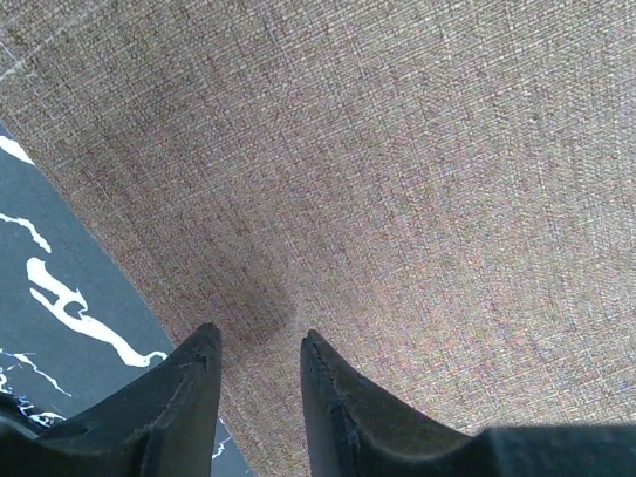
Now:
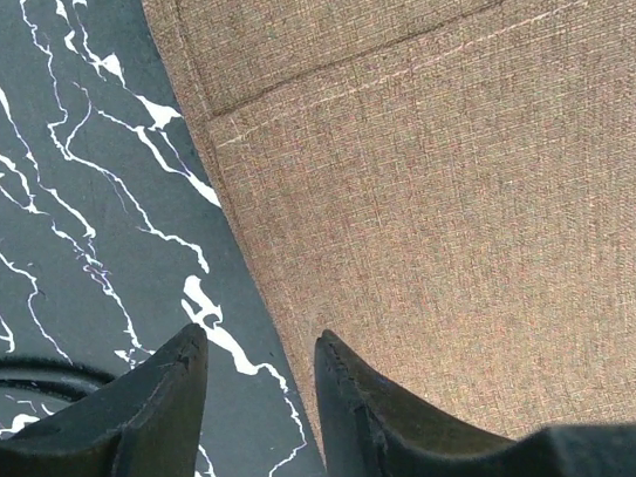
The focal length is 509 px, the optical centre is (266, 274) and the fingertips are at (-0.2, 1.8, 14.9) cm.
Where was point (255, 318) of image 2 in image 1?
[126, 300]
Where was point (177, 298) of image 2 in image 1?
[24, 288]
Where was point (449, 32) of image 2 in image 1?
out of view
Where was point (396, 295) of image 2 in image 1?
[292, 249]
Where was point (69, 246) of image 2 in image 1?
out of view
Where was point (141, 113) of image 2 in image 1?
out of view
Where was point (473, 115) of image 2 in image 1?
out of view
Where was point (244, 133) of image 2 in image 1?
[24, 57]
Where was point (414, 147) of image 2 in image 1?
[264, 43]
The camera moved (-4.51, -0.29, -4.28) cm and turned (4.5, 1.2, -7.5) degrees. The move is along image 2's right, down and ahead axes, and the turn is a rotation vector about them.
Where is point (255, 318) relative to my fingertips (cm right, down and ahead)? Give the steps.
In image 1: (126, 300)
Lens distortion: small
Without the rotation = (126, 300) rotated by (-4.5, -1.2, 7.5) degrees = (109, 321)
Shift in x = 109 - 255 = -146 px
Pixels from centre = 109 - 266 = -157 px
Depth = (focal length * move right - pixels from centre * move ahead) / shift = (509 * (-4.51) - (-157) * (-4.28)) / (-146) = (-2295.59 - 671.96) / (-146) = -2967.55 / (-146) = 20.3 cm
Right of the camera = (x - centre x) * depth / focal length = (255 - 266) * 20.3 / 509 = -0.4 cm
Down from the camera = (y - centre y) * depth / focal length = (318 - 274) * 20.3 / 509 = 1.8 cm
Offset = (right, down, depth) - fingertips = (-0.4, 1.8, 20.3) - (-0.2, 1.8, 14.9) = (-0.2, 0.0, 5.4) cm
Would closing now pinch that exact spot? no
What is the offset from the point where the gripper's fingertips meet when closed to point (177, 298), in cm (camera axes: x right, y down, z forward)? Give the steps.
In image 1: (24, 288)
Lens distortion: small
Without the rotation = (24, 288) rotated by (-4.5, -1.2, 7.5) degrees = (8, 295)
Shift in x = 8 - 177 = -169 px
Pixels from centre = 8 - 266 = -258 px
Depth = (focal length * move right - pixels from centre * move ahead) / shift = (509 * (-4.51) - (-258) * (-4.28)) / (-169) = (-2295.59 - 1104.24) / (-169) = -3399.83 / (-169) = 20.1 cm
Right of the camera = (x - centre x) * depth / focal length = (177 - 266) * 20.1 / 509 = -3.5 cm
Down from the camera = (y - centre y) * depth / focal length = (298 - 274) * 20.1 / 509 = 0.9 cm
Offset = (right, down, depth) - fingertips = (-3.5, 0.9, 20.1) - (-0.2, 1.8, 14.9) = (-3.3, -0.9, 5.2) cm
Would closing now pinch that exact spot? no
